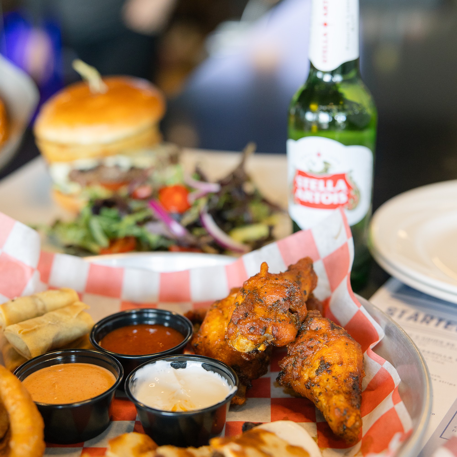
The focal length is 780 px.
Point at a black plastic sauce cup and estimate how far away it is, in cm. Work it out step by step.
Location: (186, 420)
Edges: (143, 428), (237, 382)
Apparent size = √((237 - 143)² + (428 - 382)²) = 105 px
Physical size ≈ 5.3 cm
Distance = focal length × physical size / apparent size = 780 × 5.3 / 105 = 39.4 cm
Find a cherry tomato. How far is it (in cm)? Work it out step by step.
Location: (120, 245)
Edges: (100, 251), (136, 241)
Apparent size = √((136 - 100)² + (251 - 241)²) = 37 px
Physical size ≈ 3.0 cm
Distance = focal length × physical size / apparent size = 780 × 3.0 / 37 = 63.2 cm
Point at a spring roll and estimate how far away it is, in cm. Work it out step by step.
Location: (49, 330)
Edges: (11, 343), (89, 316)
Apparent size = √((89 - 11)² + (343 - 316)²) = 83 px
Physical size ≈ 4.7 cm
Distance = focal length × physical size / apparent size = 780 × 4.7 / 83 = 44.2 cm
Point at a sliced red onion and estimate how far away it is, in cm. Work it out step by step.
Location: (221, 234)
Edges: (200, 215), (243, 253)
Apparent size = √((243 - 200)² + (253 - 215)²) = 57 px
Physical size ≈ 4.5 cm
Distance = focal length × physical size / apparent size = 780 × 4.5 / 57 = 61.6 cm
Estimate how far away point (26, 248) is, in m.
0.465
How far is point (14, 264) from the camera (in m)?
0.463
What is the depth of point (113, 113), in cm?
74.1
